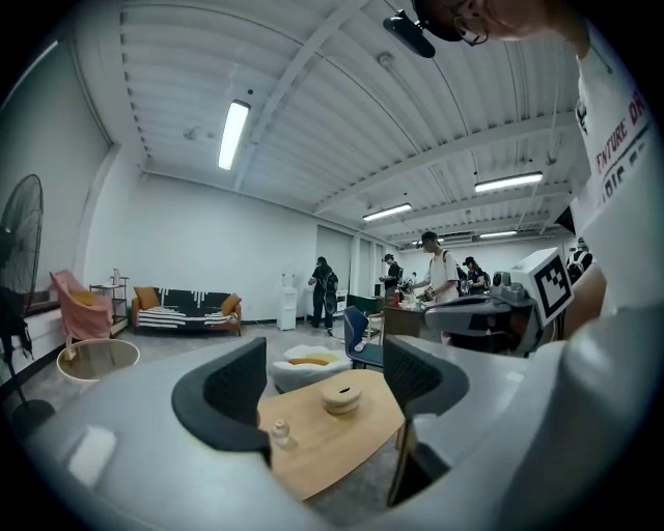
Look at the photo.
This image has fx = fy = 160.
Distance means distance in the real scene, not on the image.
distance from the point at (218, 299) to the point at (294, 182) is roughly 8.8 ft
Comparing how far the point at (408, 229) and the point at (218, 299) are from the camera, the farther is the point at (408, 229).
The point at (294, 182) appears at a camera distance of 9.4 ft.
The difference in camera distance, the point at (275, 184) minus the point at (218, 310), is 1.9 ft.
The real-world distance between the point at (273, 245) and the point at (445, 254) is approximately 10.5 ft.
The z-distance from the camera to the point at (445, 254) is 4.9 ft.
The point at (273, 245) sits 11.2 ft from the camera.
